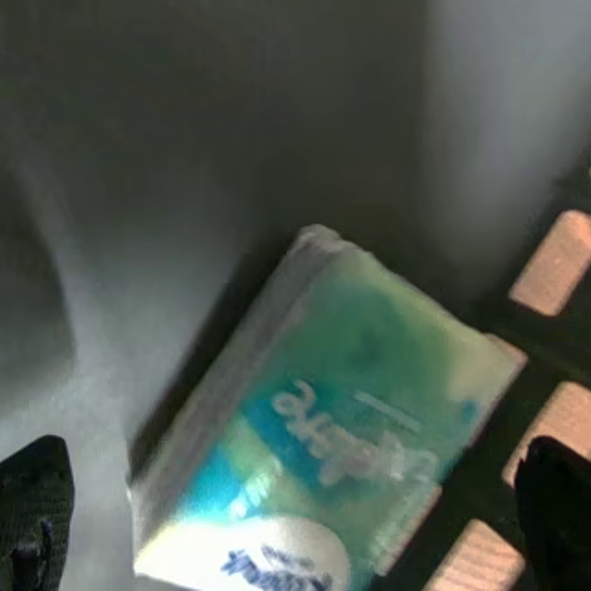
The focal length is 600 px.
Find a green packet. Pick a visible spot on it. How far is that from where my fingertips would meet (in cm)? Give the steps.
Where the fingertips would meet: at (284, 472), depth: about 9.5 cm
Green packet: at (333, 415), depth: about 11.5 cm
Ahead = object depth - fingertip depth = 11.5 - 9.5 = 2.0 cm
Right of the fingertips: about 0.9 cm
Down from the fingertips: about -0.4 cm
Straight-line distance = sqrt(ahead^2 + right^2 + down^2) = sqrt(2.0^2 + 0.9^2 + (-0.4)^2) = 2.2 cm
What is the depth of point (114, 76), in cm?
10.8
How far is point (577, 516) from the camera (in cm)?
7.3
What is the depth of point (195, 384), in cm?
13.4
